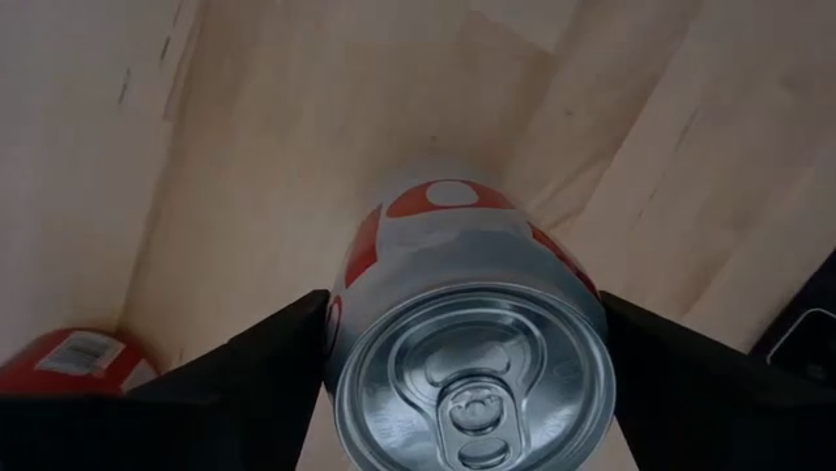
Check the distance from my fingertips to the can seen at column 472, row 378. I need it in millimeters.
27
